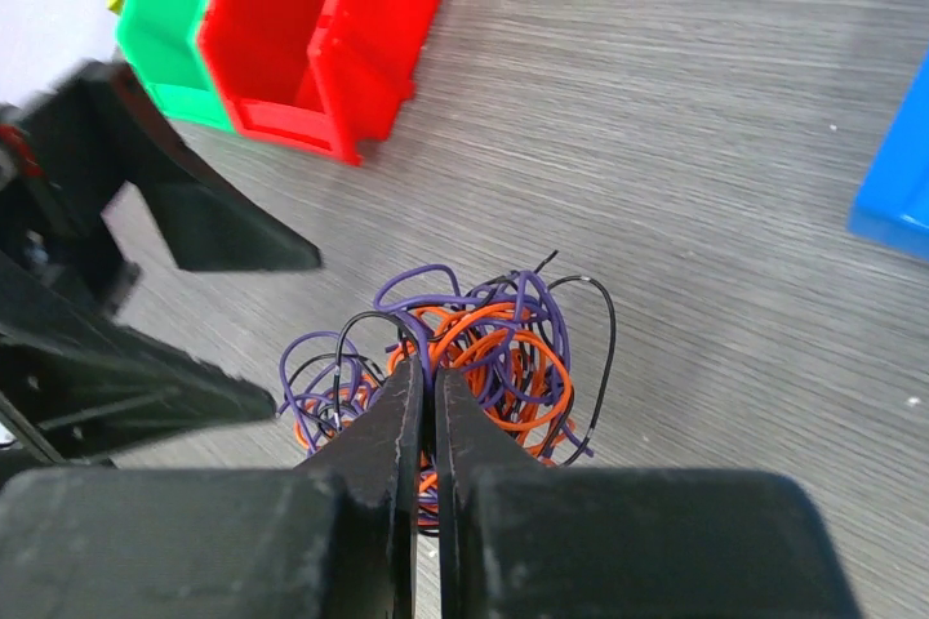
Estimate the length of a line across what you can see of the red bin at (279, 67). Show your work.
True size: about 13.0 cm
Opposite edges: (214, 82), (413, 82)
Size in the image = 413 - 214 = 199 px
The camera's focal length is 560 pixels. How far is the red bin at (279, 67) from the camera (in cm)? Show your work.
Depth = focal length * true size / size in the image = 560 * 13.0 / 199 = 36.6 cm
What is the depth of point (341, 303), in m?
0.347
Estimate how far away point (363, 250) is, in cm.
34.5
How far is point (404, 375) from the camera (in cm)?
12.9
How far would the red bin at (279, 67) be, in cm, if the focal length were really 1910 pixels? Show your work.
Depth = focal length * true size / size in the image = 1910 * 13.0 / 199 = 124.8 cm
